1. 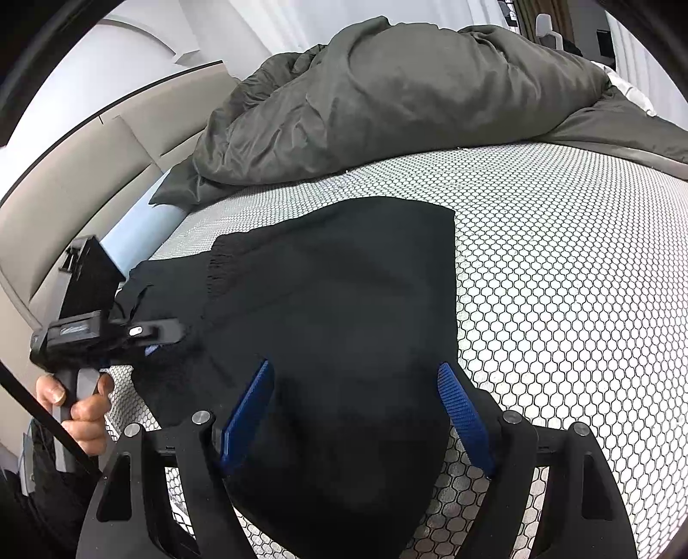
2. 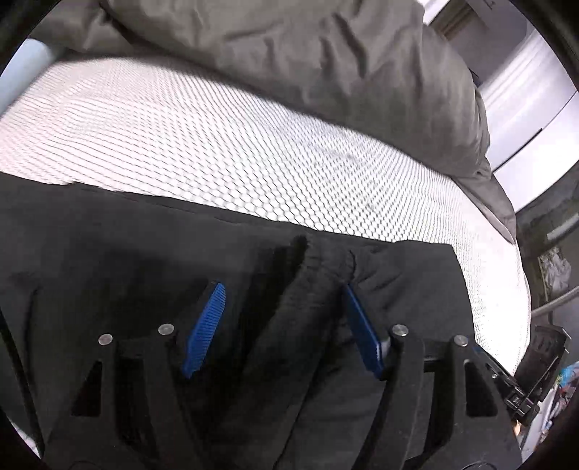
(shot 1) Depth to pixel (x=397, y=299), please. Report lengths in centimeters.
19.7 cm
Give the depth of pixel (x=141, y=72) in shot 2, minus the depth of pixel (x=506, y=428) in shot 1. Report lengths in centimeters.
16.4 cm
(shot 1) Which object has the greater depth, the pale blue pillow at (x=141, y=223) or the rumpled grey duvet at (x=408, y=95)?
the pale blue pillow
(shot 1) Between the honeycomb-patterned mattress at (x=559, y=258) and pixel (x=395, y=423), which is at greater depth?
the honeycomb-patterned mattress at (x=559, y=258)
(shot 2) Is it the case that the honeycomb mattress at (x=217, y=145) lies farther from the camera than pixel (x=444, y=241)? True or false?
false
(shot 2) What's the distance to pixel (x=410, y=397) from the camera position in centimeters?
4.0 cm
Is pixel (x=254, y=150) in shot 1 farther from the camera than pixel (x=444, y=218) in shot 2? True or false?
true
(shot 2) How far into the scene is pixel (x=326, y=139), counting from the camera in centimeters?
30.9 cm
